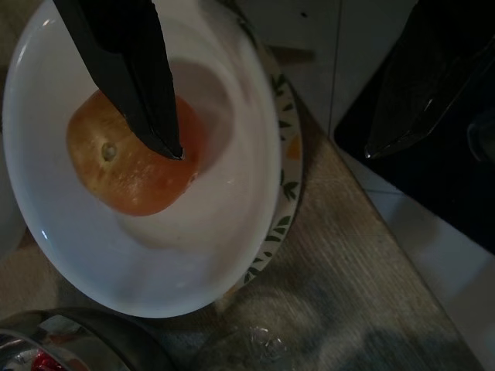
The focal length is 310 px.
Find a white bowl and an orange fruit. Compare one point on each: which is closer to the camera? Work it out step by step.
White bowl: at (193, 263), depth ≈ 17.3 cm
Orange fruit: at (128, 165), depth ≈ 14.5 cm
Compare the depths: 14.5 < 17.3
Answer: orange fruit
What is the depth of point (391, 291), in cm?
15.9
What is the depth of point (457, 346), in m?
0.155
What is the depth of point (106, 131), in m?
0.143
